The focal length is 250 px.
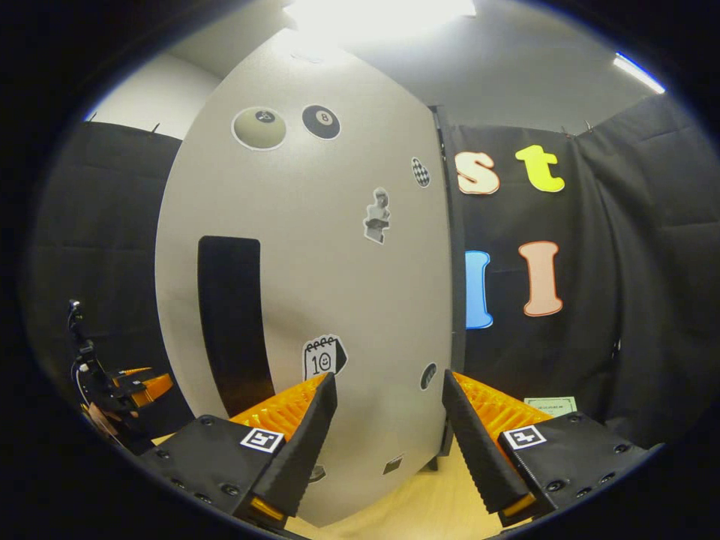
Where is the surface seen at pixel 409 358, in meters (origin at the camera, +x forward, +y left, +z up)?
(0.256, -0.056, -0.116)

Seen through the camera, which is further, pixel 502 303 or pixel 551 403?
pixel 502 303

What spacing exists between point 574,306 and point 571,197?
19.53 inches

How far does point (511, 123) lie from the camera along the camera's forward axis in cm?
77.8

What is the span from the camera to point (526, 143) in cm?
73.9

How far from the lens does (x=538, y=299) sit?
2.161ft

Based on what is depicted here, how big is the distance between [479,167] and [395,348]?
90.8 centimetres

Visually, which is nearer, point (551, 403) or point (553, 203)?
point (551, 403)

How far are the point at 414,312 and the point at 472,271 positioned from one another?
587mm

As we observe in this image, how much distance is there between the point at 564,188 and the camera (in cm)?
65.3

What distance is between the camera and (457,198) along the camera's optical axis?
0.33 metres

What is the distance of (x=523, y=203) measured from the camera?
2.358 feet

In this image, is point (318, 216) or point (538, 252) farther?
point (538, 252)

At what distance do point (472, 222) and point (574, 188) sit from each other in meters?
0.52

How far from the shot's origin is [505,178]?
757mm

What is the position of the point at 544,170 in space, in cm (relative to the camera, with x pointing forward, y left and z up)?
(69.6, -74.7, 48.4)

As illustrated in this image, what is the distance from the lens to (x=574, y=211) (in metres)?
0.63
